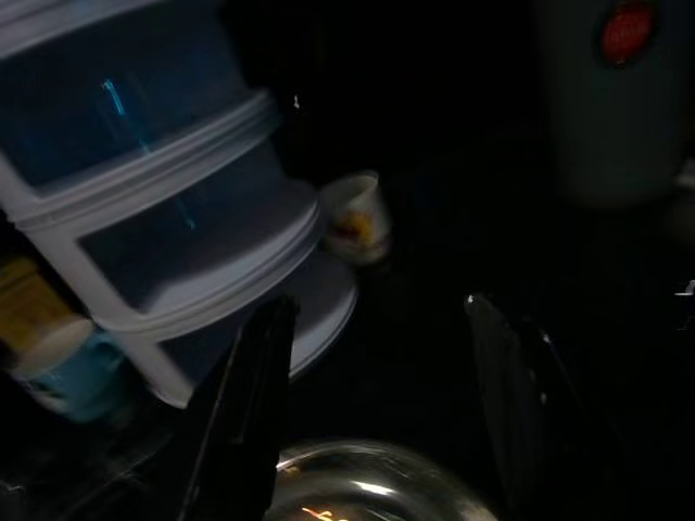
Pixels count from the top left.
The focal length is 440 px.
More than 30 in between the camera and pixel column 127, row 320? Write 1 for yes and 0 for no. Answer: 0
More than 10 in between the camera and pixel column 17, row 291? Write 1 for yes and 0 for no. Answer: 1
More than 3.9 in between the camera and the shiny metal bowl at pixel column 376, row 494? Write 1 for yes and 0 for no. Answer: 1
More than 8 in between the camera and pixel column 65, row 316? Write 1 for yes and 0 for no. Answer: 1
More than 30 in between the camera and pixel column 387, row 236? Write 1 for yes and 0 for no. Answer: 0
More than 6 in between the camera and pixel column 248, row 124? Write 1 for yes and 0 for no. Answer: 1
